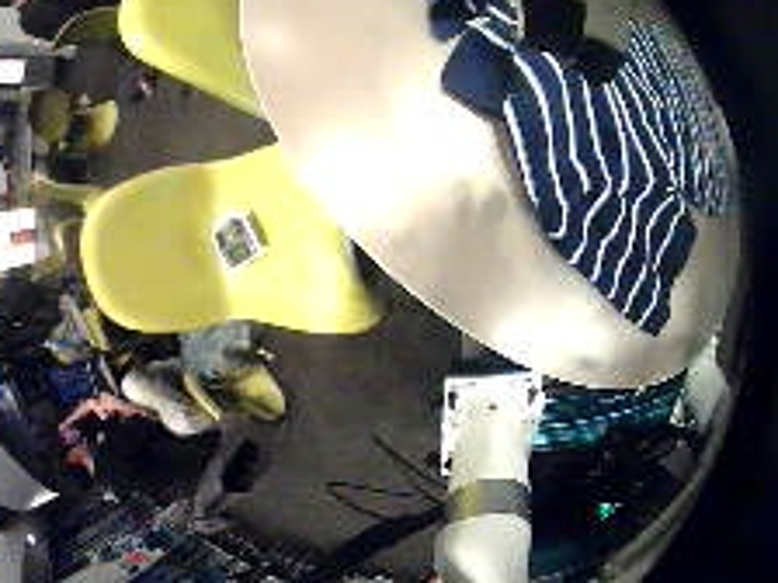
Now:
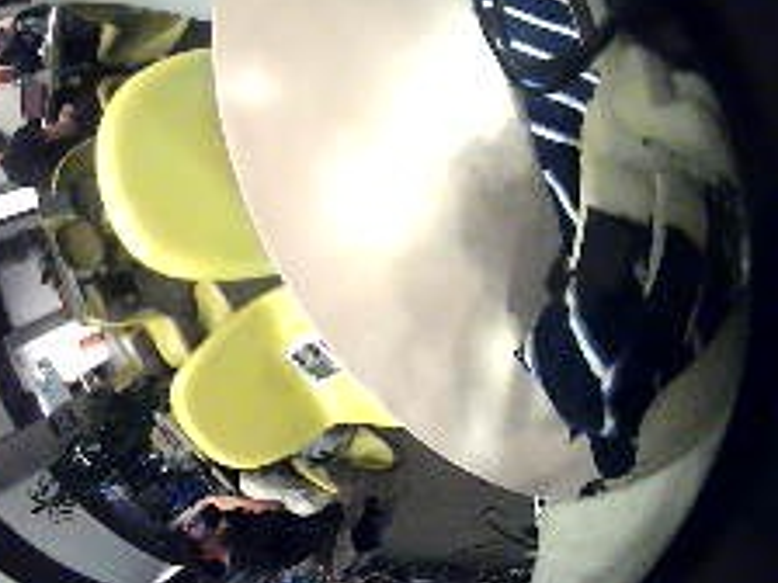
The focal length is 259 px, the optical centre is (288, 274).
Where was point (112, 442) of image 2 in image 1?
[13, 333]
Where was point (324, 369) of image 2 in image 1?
[243, 252]
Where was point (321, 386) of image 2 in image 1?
[234, 275]
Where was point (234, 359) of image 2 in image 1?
[159, 209]
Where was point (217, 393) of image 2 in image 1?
[129, 235]
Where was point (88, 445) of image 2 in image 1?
out of view
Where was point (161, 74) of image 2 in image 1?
out of view
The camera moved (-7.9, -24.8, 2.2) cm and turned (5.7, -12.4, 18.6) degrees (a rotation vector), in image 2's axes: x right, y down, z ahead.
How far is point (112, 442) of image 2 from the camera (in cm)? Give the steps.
In image 1: (13, 333)
Lens distortion: too large to triangulate
Depth by eye ≈ 282.3 cm
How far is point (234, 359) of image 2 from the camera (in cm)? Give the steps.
In image 1: (159, 209)
Lens distortion: too large to triangulate
Depth by eye ≈ 69.5 cm
